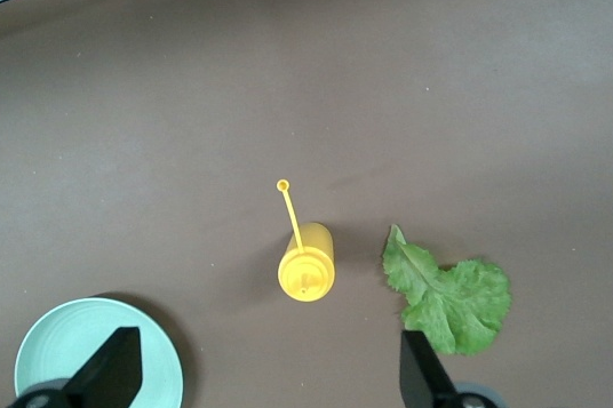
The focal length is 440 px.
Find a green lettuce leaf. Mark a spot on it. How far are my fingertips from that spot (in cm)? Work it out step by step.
Where the fingertips would meet: pixel (274, 340), depth: about 16.4 cm
Green lettuce leaf: pixel (459, 305), depth: about 49.5 cm
Ahead = object depth - fingertip depth = 49.5 - 16.4 = 33.1 cm
Right of the fingertips: about 18.5 cm
Down from the fingertips: about 8.2 cm
Total distance = sqrt(ahead^2 + right^2 + down^2) = sqrt(33.1^2 + 18.5^2 + 8.2^2) = 38.8 cm
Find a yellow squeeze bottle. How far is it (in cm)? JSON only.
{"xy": [307, 263], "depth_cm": 35.9}
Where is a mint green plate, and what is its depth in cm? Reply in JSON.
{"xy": [73, 330], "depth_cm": 52.3}
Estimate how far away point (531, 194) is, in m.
0.492
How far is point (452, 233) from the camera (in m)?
0.500
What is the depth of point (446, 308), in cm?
49.4
